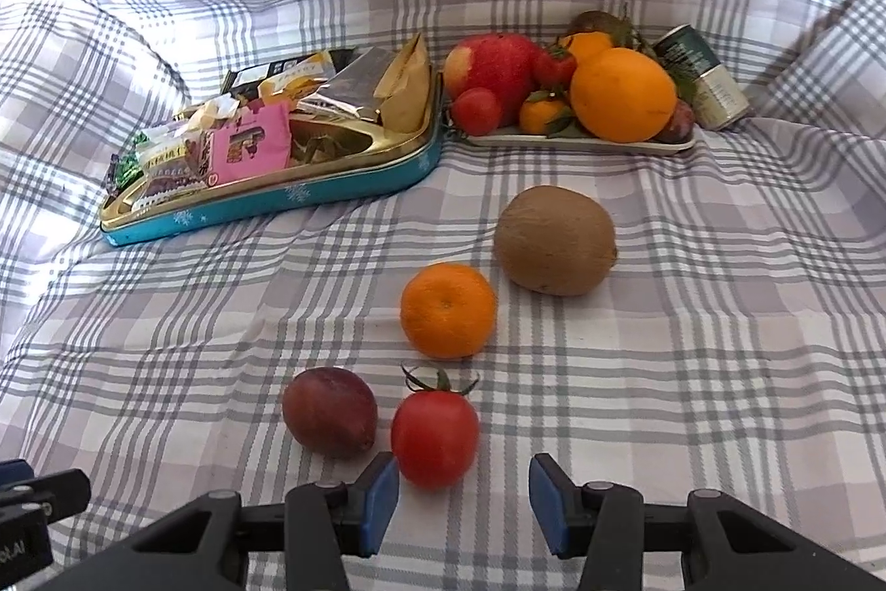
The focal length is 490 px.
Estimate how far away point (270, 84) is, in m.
0.391
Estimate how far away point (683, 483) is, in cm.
17.4
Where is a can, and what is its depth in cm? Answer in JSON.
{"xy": [718, 105], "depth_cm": 34.4}
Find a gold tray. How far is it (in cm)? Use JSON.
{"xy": [365, 143], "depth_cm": 30.8}
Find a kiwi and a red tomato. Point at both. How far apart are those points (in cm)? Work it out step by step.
Kiwi: at (554, 238), depth ≈ 21.5 cm
Red tomato: at (434, 439), depth ≈ 17.2 cm
Gap in the image plane ≈ 9.6 cm
Depth gap = 21.5 - 17.2 = 4.3 cm
Distance = √(gap in the image plane² + depth gap²) = √(9.6² + 4.3²) = 10.5 cm
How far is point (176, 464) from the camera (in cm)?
20.2
